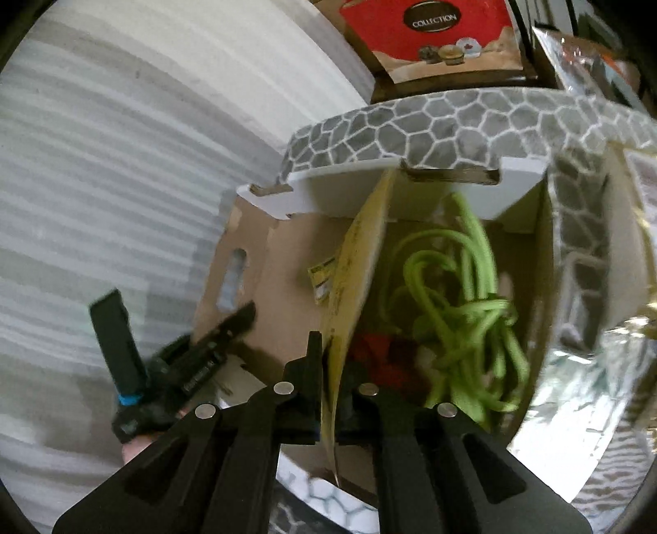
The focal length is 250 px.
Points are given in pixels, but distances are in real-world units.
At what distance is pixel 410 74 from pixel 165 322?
0.73 meters

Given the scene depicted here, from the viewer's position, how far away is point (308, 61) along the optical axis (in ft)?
1.06

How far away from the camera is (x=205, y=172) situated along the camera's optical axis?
376mm

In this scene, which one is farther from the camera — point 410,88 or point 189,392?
point 410,88

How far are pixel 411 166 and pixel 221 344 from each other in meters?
0.22

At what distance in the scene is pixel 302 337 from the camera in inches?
8.16

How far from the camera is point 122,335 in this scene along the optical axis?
0.14 metres

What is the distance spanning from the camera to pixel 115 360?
0.435 ft

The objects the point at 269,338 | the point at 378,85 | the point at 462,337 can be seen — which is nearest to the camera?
the point at 462,337

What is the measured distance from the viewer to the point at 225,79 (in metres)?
0.24

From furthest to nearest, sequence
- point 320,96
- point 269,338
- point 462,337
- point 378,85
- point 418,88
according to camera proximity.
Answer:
point 378,85
point 418,88
point 320,96
point 269,338
point 462,337

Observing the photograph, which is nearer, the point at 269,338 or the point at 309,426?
the point at 309,426

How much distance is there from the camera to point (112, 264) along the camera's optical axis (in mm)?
317

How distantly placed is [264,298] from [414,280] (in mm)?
168

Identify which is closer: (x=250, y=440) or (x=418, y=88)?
(x=250, y=440)

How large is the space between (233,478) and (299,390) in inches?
1.66

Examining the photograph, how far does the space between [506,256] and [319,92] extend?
1.336 ft

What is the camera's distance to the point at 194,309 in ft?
1.50

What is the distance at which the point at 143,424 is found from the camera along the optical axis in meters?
0.13

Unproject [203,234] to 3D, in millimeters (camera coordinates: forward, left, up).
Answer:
(429, 219, 72)

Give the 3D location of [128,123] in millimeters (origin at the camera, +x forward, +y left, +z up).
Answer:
(235, 278, 215)

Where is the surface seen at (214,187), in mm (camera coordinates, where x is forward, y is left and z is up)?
(403, 191, 153)

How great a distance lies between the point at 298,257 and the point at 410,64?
1.653ft
